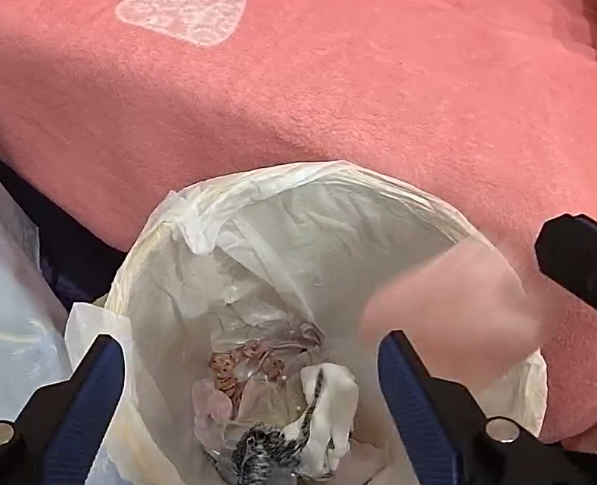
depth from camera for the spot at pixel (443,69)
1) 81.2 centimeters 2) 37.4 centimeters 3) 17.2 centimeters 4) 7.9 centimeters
2
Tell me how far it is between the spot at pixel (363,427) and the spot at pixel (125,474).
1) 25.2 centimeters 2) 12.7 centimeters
1
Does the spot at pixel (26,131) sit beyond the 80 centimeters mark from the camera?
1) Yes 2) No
2
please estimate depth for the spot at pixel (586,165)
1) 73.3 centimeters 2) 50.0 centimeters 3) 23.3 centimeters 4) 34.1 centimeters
4
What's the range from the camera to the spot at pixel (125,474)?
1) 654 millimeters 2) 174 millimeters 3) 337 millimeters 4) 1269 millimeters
2
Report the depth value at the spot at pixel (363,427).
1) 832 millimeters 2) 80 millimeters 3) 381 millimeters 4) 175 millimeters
3
